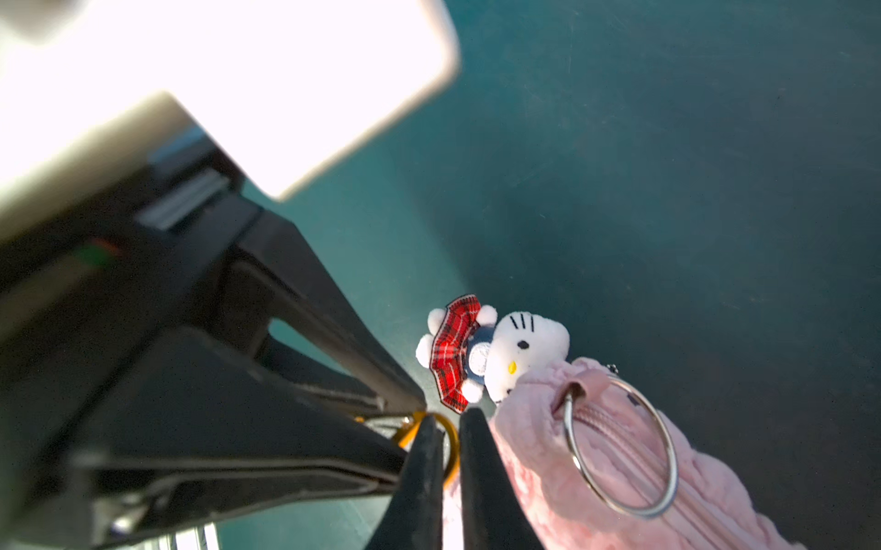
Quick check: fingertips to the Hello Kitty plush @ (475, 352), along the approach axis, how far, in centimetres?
7.7 centimetres
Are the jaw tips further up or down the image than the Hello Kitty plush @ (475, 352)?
Down
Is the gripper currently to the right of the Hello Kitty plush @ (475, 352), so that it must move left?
Nope
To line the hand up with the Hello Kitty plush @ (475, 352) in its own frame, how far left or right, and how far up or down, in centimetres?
1.5 centimetres right / 3.5 centimetres down
